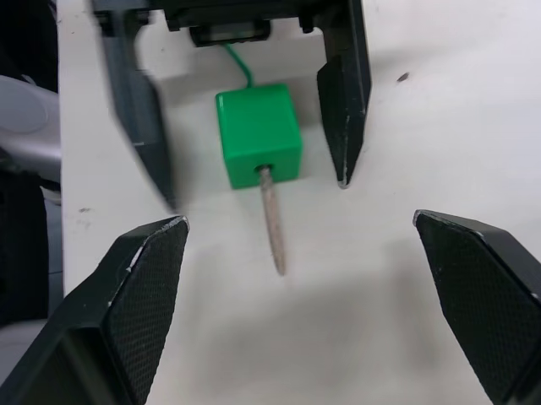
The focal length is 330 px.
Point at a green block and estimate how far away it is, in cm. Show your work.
Pixel: (259, 131)
Edges: (222, 142), (298, 129)
Size in the image = √((298 - 222)² + (142 - 129)²) = 77 px
Real size ≈ 2.8 cm
Depth = focal length · real size / size in the image = 330 · 2.8 / 77 = 12.0 cm
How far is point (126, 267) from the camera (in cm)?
6.6
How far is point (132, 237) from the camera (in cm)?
7.6
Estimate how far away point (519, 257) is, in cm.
6.7
